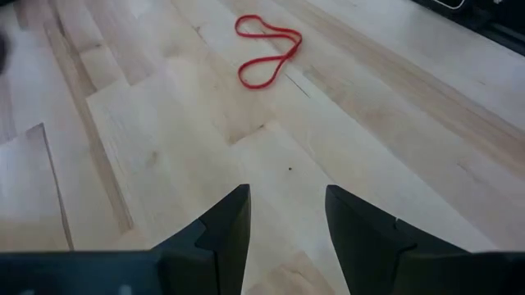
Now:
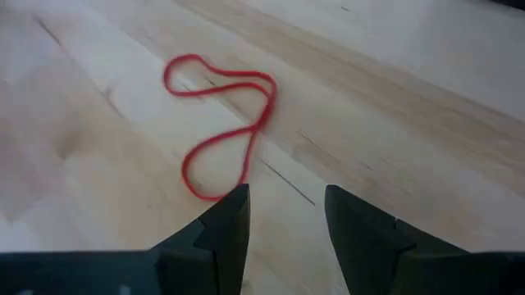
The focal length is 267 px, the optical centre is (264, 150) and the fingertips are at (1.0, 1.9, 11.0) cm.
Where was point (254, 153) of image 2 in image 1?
[281, 70]
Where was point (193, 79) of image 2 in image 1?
[252, 28]
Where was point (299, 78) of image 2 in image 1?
[316, 37]
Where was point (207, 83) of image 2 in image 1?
[260, 32]
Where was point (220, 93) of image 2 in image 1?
[268, 38]
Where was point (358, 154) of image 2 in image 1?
[339, 77]
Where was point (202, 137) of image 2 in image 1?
[252, 57]
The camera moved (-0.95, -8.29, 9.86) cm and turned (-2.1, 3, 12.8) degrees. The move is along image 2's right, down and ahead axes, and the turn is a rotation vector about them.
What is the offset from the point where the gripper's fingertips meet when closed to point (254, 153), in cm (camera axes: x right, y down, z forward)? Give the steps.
Same point in image 1: (281, 70)
Lens distortion: small
With the camera's turn undone = (281, 70) rotated by (2.1, -3, -12.8) degrees = (248, 59)
Parallax in y = 59 − 153 = -94 px
Pixels from centre = 59 − 150 = -91 px
Depth = (focal length × move down − pixels from centre × move ahead) / parallax = (267 × (-8.29) − (-91) × 9.86) / (-94) = (-2213.43 − (-897.26)) / (-94) = -1316.17 / (-94) = 14.0 cm
Right of the camera = (x − centre x) × depth / focal length = (254 − 264) × 14.0 / 267 = -0.5 cm
Down from the camera = (y − centre y) × depth / focal length = (153 − 150) × 14.0 / 267 = 0.2 cm
Offset = (right, down, depth) − fingertips = (-0.5, 0.2, 14.0) − (1.0, 1.9, 11.0) = (-1.5, -1.7, 3.0) cm
Would closing now pinch that exact spot? no
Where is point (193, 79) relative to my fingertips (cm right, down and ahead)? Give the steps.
Same point in image 1: (252, 28)
Lens distortion: small
With the camera's turn undone = (252, 28) rotated by (2.1, -3, -12.8) degrees = (209, 23)
Parallax in y = 23 − 79 = -56 px
Pixels from centre = 23 − 150 = -127 px
Depth = (focal length × move down − pixels from centre × move ahead) / parallax = (267 × (-8.29) − (-127) × 9.86) / (-56) = (-2213.43 − (-1252.22)) / (-56) = -961.21 / (-56) = 17.2 cm
Right of the camera = (x − centre x) × depth / focal length = (193 − 264) × 17.2 / 267 = -4.6 cm
Down from the camera = (y − centre y) × depth / focal length = (79 − 150) × 17.2 / 267 = -4.6 cm
Offset = (right, down, depth) − fingertips = (-4.6, -4.6, 17.2) − (1.0, 1.9, 11.0) = (-5.6, -6.5, 6.2) cm
Would closing now pinch that exact spot? no
